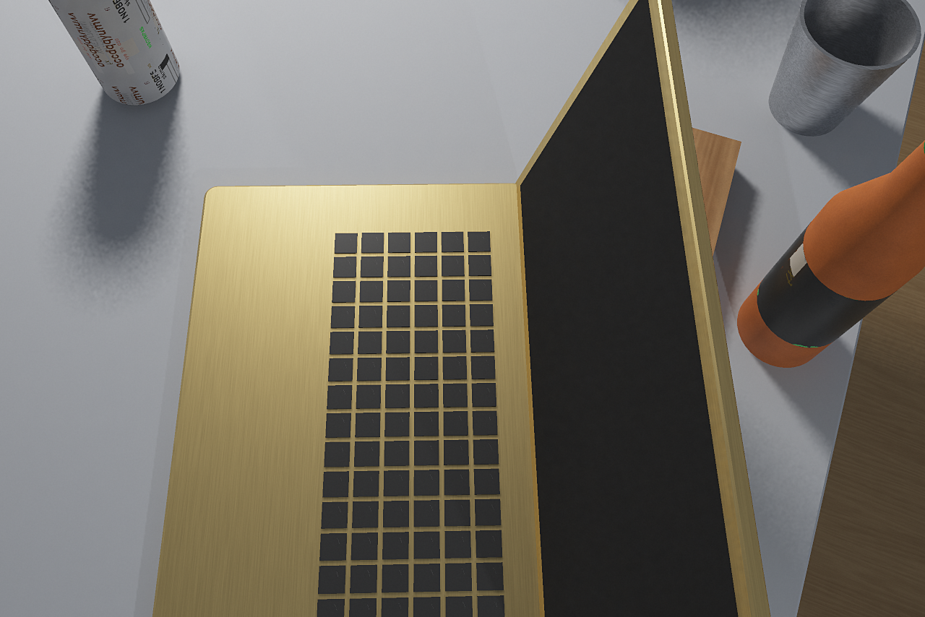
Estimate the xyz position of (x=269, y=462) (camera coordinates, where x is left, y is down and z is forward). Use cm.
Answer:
(12.2, 9.8, 50.8)

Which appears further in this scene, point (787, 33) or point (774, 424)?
point (787, 33)

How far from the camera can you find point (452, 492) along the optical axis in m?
0.501

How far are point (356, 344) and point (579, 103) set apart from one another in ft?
0.700

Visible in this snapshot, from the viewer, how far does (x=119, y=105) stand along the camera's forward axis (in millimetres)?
629

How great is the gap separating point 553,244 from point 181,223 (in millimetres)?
278

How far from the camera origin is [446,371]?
533 mm

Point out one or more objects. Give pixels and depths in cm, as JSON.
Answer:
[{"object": "laptop", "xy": [471, 384], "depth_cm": 53.0}]

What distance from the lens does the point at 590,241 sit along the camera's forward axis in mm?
450

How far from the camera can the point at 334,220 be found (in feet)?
1.895

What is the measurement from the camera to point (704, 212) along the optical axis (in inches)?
13.77

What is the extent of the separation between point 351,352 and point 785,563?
12.12 inches

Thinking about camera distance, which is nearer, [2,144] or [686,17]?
[2,144]

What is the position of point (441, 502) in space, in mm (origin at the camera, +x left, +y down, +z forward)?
(13, 121, 500)

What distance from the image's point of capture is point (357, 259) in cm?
56.6

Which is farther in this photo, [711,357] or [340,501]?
[340,501]

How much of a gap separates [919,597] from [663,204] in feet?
3.580

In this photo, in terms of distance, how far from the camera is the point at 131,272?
572 millimetres
